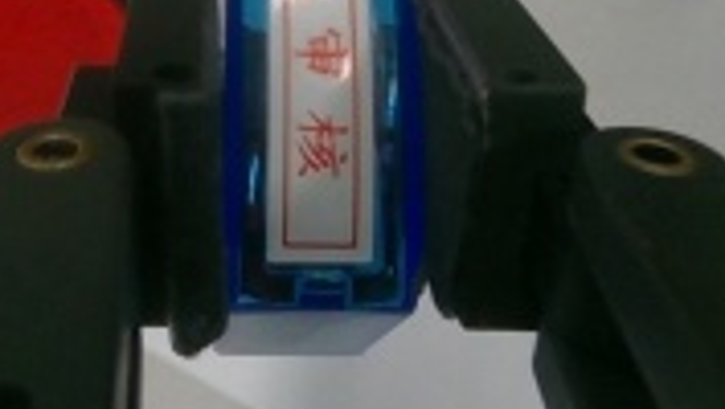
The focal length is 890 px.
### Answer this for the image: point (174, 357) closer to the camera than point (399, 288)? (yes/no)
no

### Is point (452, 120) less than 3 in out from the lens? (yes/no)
no

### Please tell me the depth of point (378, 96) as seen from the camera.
Its depth is about 3.9 in.

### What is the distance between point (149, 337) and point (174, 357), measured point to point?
I'd say 0.3 in.

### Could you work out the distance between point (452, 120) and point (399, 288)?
Best guess: 0.8 in.

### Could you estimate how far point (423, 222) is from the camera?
Roughly 4.0 in.

